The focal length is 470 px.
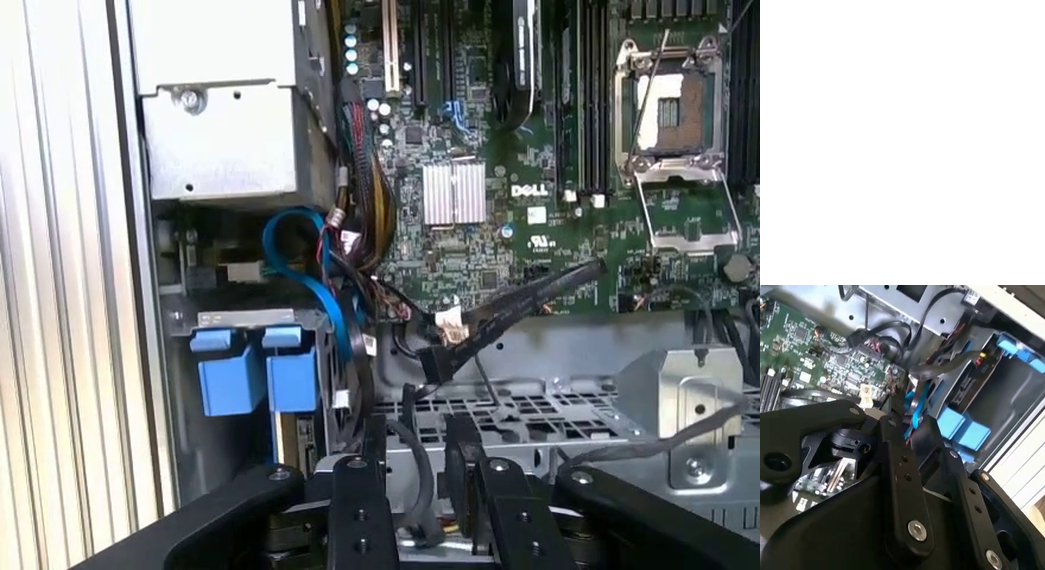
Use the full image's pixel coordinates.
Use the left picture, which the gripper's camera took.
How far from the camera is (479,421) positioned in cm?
31.2

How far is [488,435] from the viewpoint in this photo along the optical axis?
11.40 inches

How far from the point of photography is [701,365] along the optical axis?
26.7 cm

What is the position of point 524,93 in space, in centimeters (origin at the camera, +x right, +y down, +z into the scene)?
(8.0, -11.0, 26.0)

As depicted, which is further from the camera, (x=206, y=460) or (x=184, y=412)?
(x=206, y=460)

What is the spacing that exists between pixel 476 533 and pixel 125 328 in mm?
347

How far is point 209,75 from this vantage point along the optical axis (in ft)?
0.621

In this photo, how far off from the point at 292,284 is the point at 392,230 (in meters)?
0.067

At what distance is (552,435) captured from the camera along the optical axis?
28.4 centimetres

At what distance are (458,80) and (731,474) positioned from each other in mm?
303

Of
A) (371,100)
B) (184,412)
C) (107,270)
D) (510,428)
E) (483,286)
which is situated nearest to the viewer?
(184,412)

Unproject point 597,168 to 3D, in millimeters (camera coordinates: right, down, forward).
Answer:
(154, -86, 330)

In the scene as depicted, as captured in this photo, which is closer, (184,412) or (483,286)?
(184,412)

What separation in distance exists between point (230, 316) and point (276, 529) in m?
0.125

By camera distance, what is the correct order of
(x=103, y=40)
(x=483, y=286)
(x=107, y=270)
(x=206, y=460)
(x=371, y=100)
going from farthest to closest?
(x=107, y=270)
(x=483, y=286)
(x=371, y=100)
(x=206, y=460)
(x=103, y=40)

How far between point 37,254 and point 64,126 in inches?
4.03

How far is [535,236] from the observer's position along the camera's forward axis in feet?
1.114

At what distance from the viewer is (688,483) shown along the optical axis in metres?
0.276

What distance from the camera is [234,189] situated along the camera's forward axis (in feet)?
0.642

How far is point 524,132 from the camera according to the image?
332 millimetres

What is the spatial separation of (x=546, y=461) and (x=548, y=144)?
213mm

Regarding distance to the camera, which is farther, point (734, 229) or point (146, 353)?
point (734, 229)

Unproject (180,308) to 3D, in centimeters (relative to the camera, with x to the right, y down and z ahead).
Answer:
(-9.6, 0.9, 22.4)
